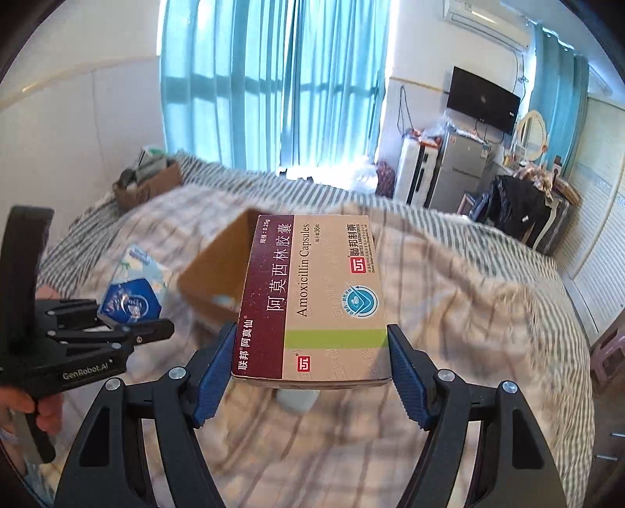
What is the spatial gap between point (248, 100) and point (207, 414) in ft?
6.081

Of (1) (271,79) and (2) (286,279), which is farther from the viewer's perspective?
(1) (271,79)

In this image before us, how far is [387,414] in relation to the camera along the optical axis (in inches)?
9.28

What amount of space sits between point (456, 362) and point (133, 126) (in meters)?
1.154

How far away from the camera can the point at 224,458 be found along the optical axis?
19.0 centimetres

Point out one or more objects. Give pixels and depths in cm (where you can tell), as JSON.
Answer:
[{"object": "tissue pack", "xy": [133, 289]}, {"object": "cardboard box", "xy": [219, 270], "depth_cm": 35.1}, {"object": "Amoxicillin medicine box", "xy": [316, 297], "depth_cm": 12.1}, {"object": "small white case", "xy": [297, 399], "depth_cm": 26.5}, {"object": "plaid blanket", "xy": [449, 313], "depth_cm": 33.9}]

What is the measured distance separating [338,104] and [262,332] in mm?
2455

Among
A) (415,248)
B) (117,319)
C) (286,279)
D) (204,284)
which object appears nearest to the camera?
(286,279)

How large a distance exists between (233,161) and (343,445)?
5.594 feet

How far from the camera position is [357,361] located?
100 mm

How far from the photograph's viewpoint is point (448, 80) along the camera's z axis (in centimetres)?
142.1

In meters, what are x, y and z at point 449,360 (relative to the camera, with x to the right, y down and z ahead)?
(0.203, 0.146, 0.296)

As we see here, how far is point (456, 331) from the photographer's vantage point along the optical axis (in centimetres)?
31.0

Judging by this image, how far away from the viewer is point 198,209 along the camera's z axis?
0.539 meters

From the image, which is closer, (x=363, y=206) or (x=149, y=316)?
(x=149, y=316)

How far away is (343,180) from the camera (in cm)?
215.6

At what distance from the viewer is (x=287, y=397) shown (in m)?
0.265

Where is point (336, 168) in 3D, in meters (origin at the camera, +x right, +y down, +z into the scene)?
(0.254, -0.993, 2.420)
